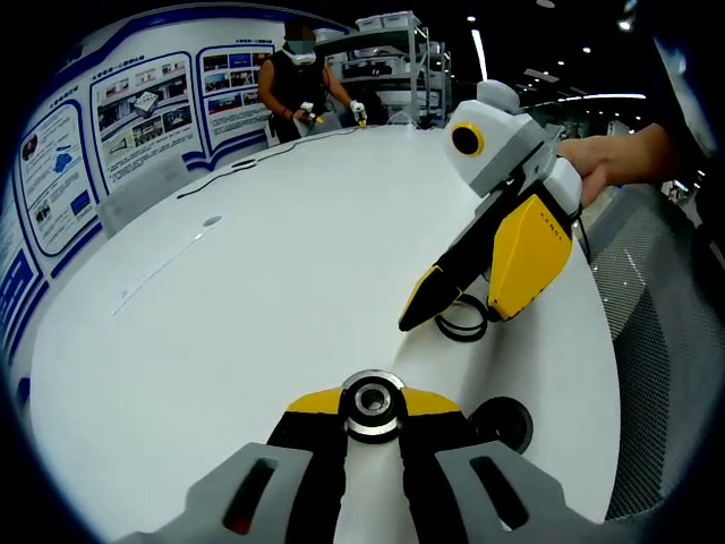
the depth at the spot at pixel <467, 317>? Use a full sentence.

From the lens, the spot at pixel <467, 317> is about 18.2 cm away.

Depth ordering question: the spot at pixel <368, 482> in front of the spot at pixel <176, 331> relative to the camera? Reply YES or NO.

YES.

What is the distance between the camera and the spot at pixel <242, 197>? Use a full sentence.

The scene depth at the spot at pixel <242, 197> is 44.3 cm.

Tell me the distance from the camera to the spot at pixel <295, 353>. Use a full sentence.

Along the camera's viewing axis, the spot at pixel <295, 353> is 16.6 cm out.

